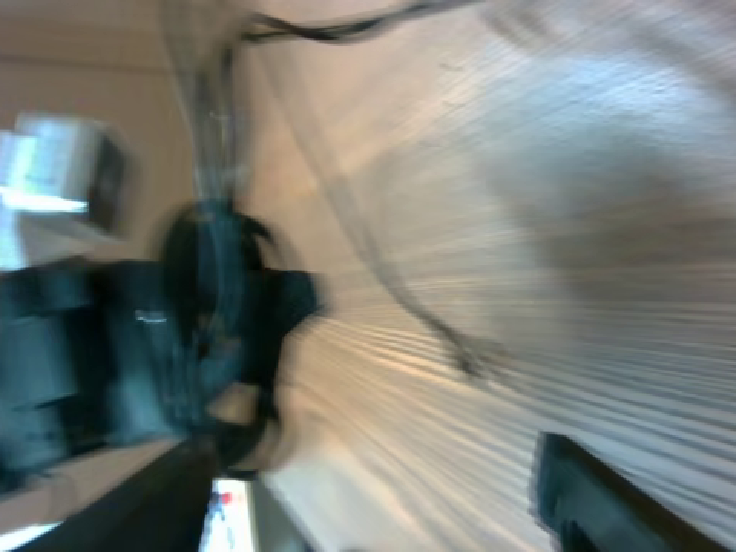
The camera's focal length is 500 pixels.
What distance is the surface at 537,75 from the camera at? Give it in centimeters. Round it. 21 centimeters.
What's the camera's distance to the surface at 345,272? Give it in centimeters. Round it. 42 centimeters.
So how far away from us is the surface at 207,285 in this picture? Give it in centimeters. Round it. 19 centimeters.
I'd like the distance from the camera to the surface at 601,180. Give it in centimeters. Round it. 18 centimeters.
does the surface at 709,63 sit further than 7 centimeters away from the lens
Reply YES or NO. YES.
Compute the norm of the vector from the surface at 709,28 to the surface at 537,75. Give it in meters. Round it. 0.07 meters.
